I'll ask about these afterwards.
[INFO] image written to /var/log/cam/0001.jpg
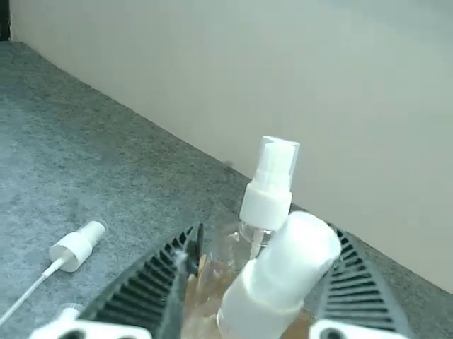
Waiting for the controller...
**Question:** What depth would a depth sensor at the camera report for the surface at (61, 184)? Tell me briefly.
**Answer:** Approximately 29.1 centimeters.

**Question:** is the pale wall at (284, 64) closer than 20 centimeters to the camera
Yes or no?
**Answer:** no

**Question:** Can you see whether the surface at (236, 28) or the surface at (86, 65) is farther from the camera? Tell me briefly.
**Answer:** It's the surface at (86, 65).

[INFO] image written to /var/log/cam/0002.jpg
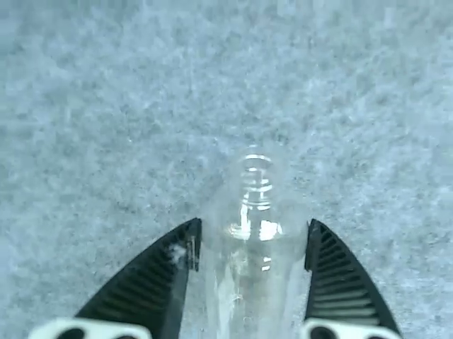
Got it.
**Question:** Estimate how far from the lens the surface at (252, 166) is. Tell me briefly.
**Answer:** The camera is 14.2 centimeters from the surface at (252, 166).

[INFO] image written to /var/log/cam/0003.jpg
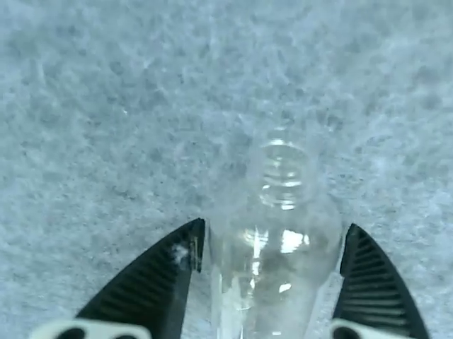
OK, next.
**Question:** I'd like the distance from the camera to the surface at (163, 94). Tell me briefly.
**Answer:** Somewhere near 10.0 centimeters.

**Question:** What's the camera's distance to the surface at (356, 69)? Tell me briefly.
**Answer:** The camera is 8.8 centimeters from the surface at (356, 69).

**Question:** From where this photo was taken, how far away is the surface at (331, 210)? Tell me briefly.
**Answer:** That's 11.4 centimeters.

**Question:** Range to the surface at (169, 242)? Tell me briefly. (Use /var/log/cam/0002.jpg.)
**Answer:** Around 10.9 centimeters.

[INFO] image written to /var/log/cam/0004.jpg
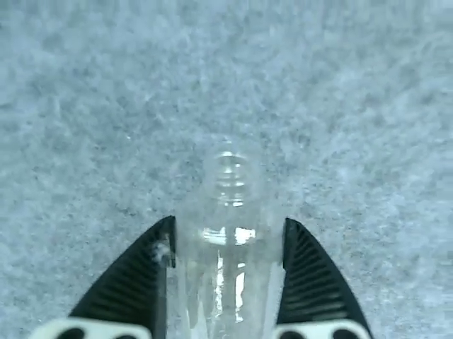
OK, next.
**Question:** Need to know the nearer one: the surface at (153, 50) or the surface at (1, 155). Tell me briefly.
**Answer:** Closer: the surface at (153, 50)

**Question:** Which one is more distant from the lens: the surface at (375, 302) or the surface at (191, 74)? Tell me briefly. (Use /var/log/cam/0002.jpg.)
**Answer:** It would be the surface at (191, 74).

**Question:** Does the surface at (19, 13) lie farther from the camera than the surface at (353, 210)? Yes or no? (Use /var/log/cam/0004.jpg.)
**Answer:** no

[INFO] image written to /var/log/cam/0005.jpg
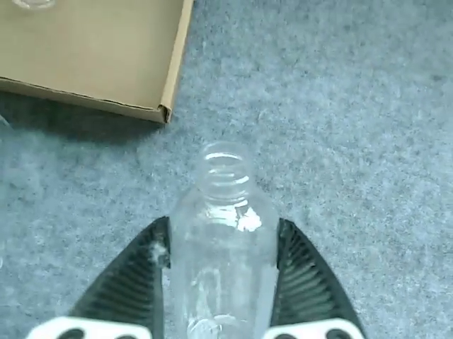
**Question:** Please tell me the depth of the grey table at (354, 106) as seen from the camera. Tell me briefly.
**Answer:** I'd say 24.9 centimeters.

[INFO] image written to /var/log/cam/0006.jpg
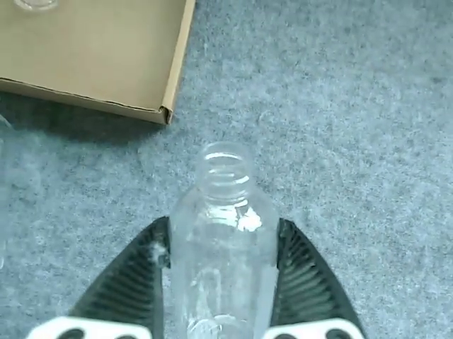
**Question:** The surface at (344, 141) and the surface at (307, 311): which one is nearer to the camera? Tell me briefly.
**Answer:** Looks like the surface at (307, 311).

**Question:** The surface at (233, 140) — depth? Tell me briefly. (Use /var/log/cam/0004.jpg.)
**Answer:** Approximately 12.2 centimeters.

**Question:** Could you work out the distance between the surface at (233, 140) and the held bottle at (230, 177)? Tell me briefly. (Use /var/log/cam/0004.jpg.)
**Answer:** Best guess: 1.5 centimeters.

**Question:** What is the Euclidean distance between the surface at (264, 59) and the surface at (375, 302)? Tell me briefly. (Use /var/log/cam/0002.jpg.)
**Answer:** That's roughly 9.2 centimeters.

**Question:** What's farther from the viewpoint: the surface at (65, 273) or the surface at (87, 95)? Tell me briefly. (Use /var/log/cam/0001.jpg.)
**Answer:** The surface at (87, 95) sits farther back.

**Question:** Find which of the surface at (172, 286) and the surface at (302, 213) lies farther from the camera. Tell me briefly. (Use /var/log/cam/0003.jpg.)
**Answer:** The surface at (302, 213) is more distant.

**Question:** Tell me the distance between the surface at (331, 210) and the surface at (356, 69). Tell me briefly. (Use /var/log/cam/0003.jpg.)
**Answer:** That's roughly 5.0 centimeters.

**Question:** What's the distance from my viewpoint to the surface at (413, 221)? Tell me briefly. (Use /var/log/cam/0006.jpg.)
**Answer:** Approximately 24.8 centimeters.

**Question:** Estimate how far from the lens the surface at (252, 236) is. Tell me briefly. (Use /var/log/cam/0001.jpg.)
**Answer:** 14.4 centimeters or so.

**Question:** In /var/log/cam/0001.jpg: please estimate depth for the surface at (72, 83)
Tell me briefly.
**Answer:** I'd estimate 47.2 centimeters.

